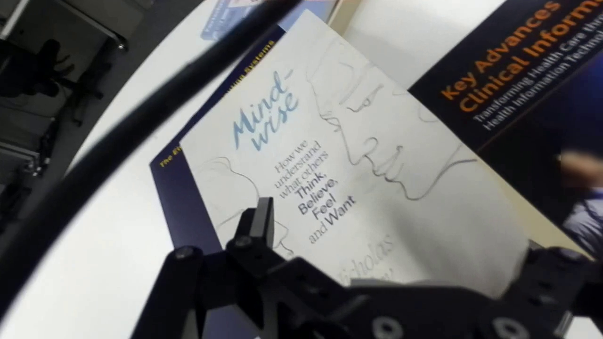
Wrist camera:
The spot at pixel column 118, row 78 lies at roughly 110.0in from the camera.
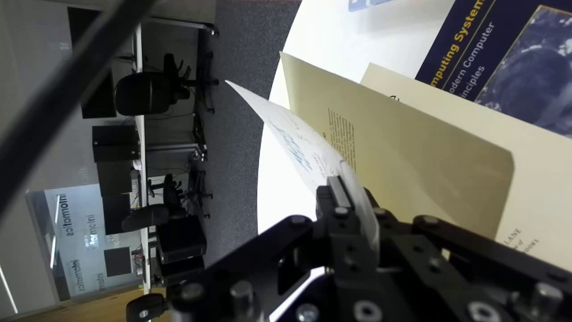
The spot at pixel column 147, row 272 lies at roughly 180.1in from the camera.
